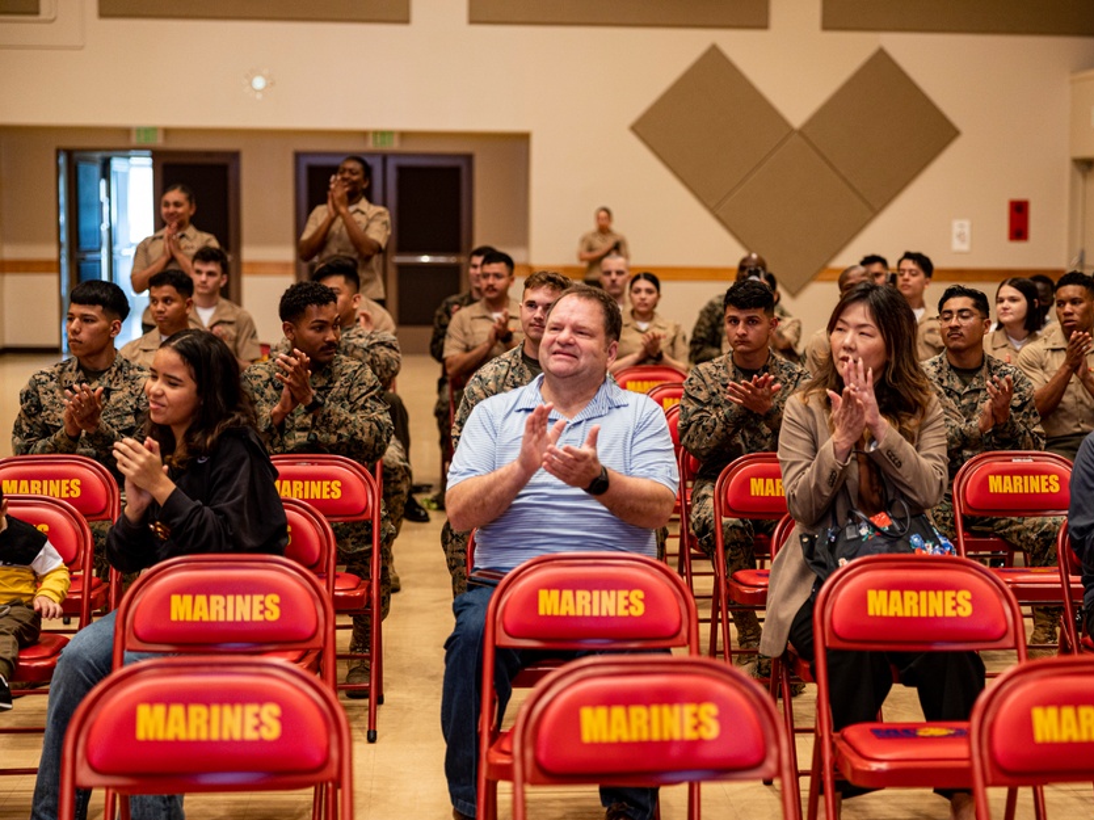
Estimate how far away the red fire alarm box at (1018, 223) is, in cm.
1396.1
